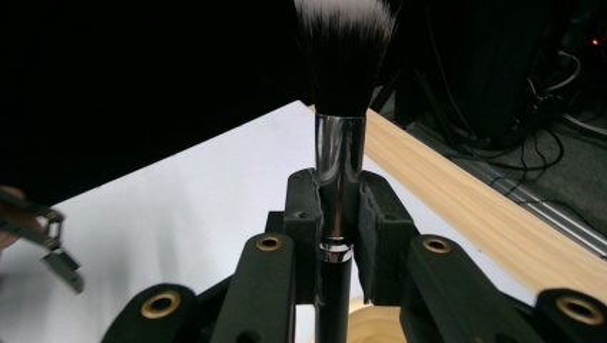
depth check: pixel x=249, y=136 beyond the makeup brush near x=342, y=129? Yes.
